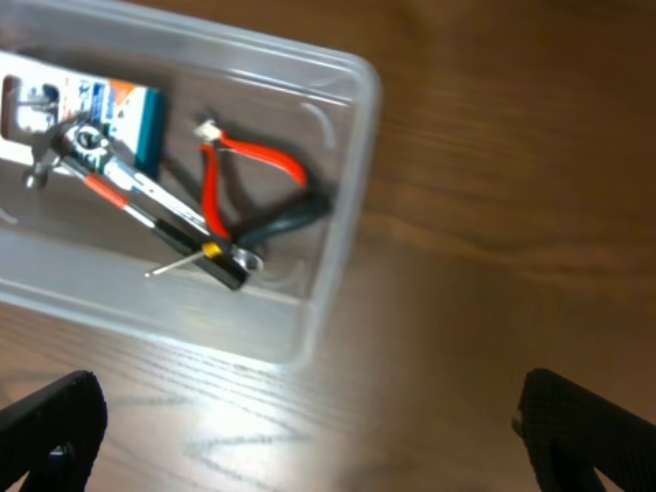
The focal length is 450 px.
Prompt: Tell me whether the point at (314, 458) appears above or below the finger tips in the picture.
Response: below

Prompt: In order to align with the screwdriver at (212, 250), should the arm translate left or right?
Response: left

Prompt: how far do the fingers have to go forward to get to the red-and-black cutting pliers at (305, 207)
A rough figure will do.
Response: around 10 inches

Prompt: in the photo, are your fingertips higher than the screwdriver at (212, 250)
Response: no

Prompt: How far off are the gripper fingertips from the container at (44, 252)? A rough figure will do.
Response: around 14 inches

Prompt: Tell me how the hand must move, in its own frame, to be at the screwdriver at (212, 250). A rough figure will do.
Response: left by 3 inches, down by 3 inches, forward by 9 inches

